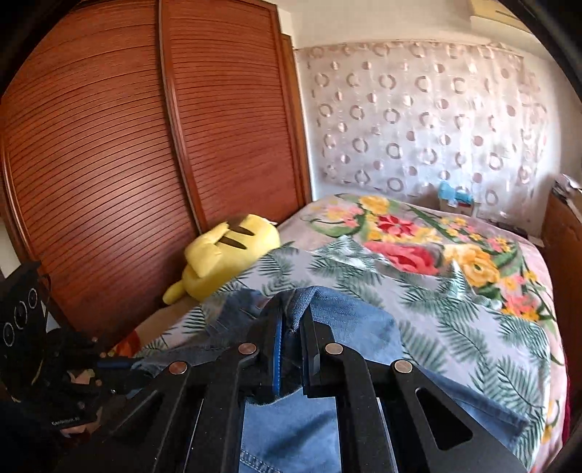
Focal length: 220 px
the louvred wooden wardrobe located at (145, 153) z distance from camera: 0.618 meters
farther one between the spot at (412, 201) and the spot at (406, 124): The spot at (412, 201)
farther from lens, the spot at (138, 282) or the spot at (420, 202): The spot at (420, 202)
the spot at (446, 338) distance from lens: 0.274 meters
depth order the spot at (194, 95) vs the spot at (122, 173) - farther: The spot at (194, 95)
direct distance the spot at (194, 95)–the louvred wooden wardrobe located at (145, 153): 0.303 meters
